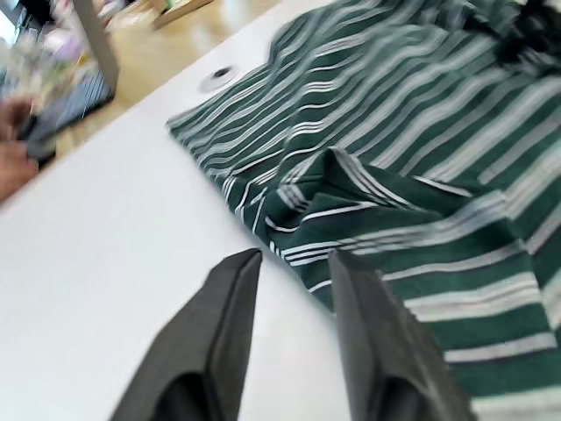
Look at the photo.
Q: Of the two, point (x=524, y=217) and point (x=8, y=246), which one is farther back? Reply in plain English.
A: Of point (x=524, y=217) and point (x=8, y=246), the more distant from the viewpoint is point (x=8, y=246).
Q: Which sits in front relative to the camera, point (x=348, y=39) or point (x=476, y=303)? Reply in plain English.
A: Between point (x=348, y=39) and point (x=476, y=303), the one closer to the camera is point (x=476, y=303).
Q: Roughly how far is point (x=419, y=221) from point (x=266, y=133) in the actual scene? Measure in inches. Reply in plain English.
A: Taking depth into account, point (x=419, y=221) and point (x=266, y=133) are 6.1 inches apart.
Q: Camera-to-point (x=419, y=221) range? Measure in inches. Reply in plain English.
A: Point (x=419, y=221) sits 5.3 inches from the camera.
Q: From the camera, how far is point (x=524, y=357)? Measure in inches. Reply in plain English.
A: Point (x=524, y=357) sits 3.9 inches from the camera.
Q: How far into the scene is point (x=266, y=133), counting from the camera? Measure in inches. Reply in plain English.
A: Point (x=266, y=133) sits 9.4 inches from the camera.
